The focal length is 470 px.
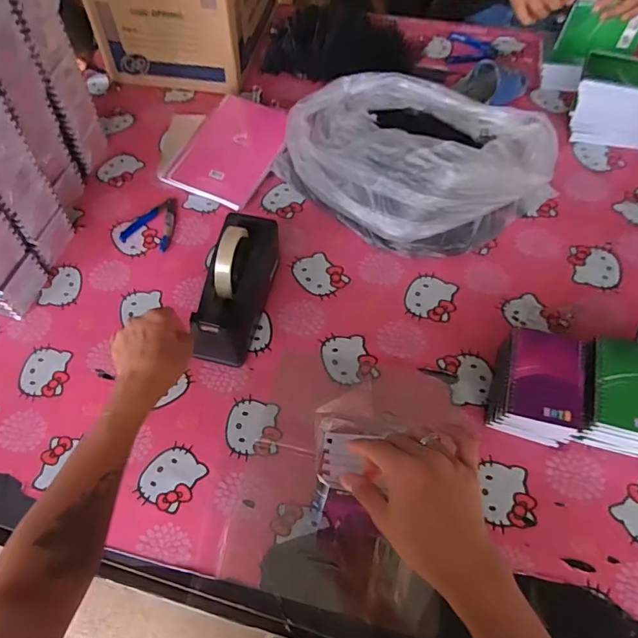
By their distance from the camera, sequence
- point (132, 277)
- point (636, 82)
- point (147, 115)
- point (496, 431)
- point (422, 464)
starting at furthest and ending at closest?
point (147, 115) → point (636, 82) → point (132, 277) → point (496, 431) → point (422, 464)

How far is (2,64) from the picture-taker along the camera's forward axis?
2.169 feet

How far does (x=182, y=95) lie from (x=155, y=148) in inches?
6.70

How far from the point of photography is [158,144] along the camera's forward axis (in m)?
0.960

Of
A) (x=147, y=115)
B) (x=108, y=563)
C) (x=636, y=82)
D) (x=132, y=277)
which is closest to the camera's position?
(x=108, y=563)

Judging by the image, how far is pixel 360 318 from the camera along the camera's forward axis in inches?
29.01

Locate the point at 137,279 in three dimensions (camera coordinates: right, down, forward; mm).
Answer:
(-301, -57, 760)

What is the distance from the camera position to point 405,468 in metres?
0.349

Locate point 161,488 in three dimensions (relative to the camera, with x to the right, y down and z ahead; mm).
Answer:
(-206, 222, 563)

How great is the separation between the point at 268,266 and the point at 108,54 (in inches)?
26.48

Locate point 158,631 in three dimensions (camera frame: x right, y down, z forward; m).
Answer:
(-0.455, 0.890, 1.160)

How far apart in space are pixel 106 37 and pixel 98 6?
53 millimetres

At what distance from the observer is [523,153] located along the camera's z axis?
807 millimetres

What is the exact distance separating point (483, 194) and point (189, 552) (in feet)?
2.054

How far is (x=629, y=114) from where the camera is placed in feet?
3.071

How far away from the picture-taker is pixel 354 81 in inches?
34.97

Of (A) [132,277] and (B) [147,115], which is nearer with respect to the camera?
(A) [132,277]

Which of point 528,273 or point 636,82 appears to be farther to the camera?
point 636,82

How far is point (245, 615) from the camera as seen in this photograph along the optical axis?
1.611 feet

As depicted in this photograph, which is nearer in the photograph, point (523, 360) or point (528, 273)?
point (523, 360)

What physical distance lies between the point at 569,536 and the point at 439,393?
0.752 feet

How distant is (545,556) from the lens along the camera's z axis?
551 mm

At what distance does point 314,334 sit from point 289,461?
201mm
